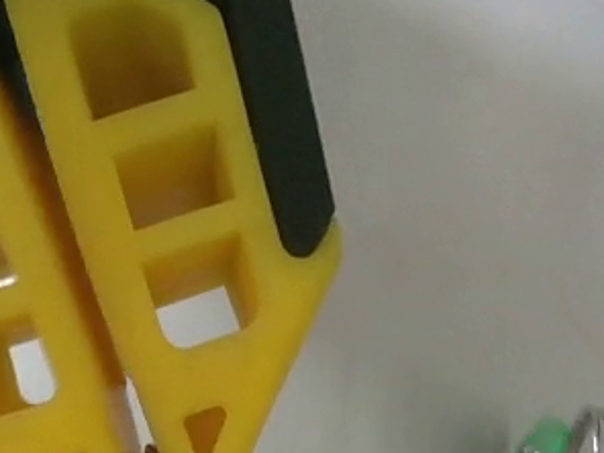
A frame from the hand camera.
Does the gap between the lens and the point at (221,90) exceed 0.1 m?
no
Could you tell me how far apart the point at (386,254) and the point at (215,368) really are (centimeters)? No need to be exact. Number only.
17
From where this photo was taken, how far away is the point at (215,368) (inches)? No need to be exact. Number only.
3
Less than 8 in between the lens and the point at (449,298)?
no
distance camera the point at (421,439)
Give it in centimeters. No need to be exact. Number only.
23
